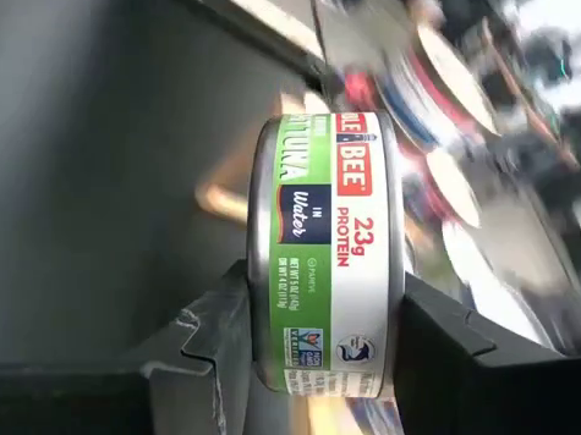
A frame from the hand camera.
In camera coordinates, the spot at pixel <231, 396> has a depth of 2.8in.
From the viewpoint of this photo, the spot at pixel <499, 47> is 149.1in away.
The spot at pixel <118, 34> lies at roughly 19.7in from the camera.
The spot at pixel <576, 169> is farther from the camera than the spot at pixel <460, 124> by 120.0in.
In this image, the depth of the spot at pixel <553, 135> is roughly 131.5in.
Going straight from the spot at pixel <231, 396> to the spot at pixel <576, 169> covers 160.6in.
The range from the camera to the spot at pixel <159, 199> is 16.8in.
